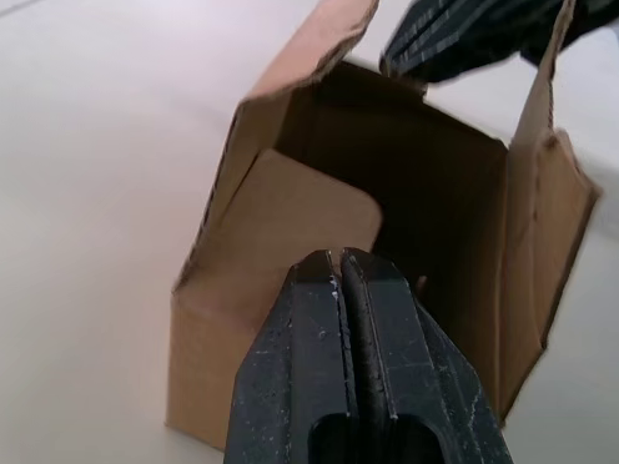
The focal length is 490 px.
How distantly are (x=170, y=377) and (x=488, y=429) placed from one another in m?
0.082

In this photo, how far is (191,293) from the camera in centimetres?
10.0

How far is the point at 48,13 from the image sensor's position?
0.825 ft

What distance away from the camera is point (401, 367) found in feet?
0.202

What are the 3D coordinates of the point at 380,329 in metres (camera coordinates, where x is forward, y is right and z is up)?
(0.066, 0.009, -0.013)

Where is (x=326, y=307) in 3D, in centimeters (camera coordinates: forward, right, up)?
(7.2, 0.2, -1.1)

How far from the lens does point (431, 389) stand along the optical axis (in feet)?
0.197

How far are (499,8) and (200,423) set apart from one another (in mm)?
141

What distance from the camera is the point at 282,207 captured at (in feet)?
0.392

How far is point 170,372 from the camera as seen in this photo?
11.7cm

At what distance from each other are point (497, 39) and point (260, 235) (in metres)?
0.087

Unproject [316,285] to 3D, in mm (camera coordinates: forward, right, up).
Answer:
(77, 1, -8)

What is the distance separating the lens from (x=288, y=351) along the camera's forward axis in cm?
6.6

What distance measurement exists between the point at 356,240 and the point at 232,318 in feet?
0.116

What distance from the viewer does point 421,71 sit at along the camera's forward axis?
0.440ft

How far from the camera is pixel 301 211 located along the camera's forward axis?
0.395ft
